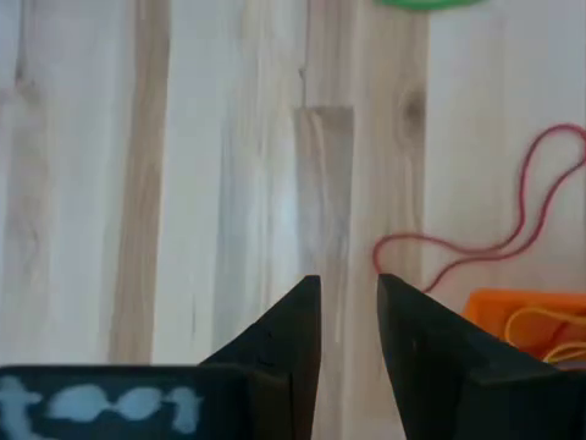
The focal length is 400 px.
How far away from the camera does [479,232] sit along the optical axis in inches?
8.80

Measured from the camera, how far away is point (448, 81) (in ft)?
0.767

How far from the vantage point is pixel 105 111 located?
29.3cm

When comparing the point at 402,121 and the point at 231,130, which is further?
the point at 231,130

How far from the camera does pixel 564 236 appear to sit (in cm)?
21.2

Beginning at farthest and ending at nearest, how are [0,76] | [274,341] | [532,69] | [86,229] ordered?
[0,76] > [86,229] > [532,69] > [274,341]

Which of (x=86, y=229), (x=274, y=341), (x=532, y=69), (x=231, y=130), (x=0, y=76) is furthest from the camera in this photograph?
(x=0, y=76)

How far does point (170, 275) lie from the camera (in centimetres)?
27.2

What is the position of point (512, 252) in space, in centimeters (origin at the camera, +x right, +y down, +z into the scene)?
(12.5, 1.8, 21.8)

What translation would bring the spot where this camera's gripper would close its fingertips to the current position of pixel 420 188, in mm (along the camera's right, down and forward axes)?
(60, -39, 125)

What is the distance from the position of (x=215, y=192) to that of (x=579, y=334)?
9.06 inches

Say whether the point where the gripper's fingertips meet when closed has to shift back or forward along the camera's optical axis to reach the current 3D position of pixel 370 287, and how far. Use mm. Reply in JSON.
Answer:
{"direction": "forward", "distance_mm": 129}

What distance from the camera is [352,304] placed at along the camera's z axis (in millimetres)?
240

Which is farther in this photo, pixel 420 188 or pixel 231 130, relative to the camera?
pixel 231 130

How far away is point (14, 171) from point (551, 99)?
373mm

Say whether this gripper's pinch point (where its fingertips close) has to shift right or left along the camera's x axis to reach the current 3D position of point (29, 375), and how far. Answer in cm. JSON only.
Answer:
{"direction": "left", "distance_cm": 4.0}

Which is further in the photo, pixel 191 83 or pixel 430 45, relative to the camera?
pixel 191 83

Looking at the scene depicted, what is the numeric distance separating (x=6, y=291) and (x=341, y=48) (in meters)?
0.299

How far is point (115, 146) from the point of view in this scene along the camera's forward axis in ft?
0.950

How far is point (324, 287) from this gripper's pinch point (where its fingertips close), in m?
0.138

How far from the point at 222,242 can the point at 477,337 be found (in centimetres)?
21.2

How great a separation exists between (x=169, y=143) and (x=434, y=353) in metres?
0.251

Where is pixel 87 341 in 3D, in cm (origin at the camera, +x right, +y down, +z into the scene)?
(-14.5, 8.6, 28.5)

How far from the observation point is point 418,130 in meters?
0.236

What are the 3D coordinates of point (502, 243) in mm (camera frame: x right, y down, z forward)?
(120, 14, 220)

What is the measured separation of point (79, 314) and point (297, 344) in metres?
0.272

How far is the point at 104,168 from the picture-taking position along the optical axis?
0.291m
